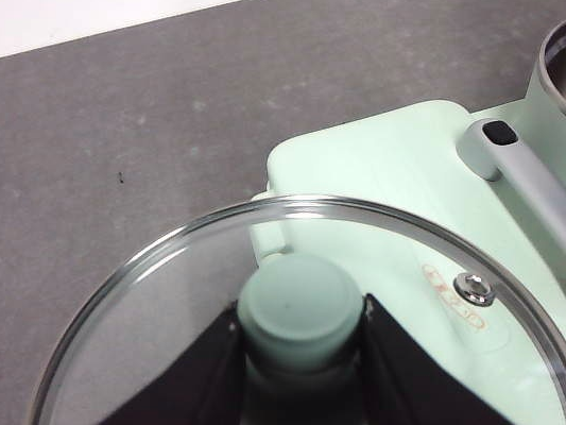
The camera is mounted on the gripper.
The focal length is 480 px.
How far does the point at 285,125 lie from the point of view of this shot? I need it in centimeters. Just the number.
50.8
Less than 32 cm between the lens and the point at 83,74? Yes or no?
no
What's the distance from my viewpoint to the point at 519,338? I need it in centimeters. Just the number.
16.2
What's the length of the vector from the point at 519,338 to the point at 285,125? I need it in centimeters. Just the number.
38.0
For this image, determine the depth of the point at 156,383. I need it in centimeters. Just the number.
8.4
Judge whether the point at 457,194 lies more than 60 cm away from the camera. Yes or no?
no
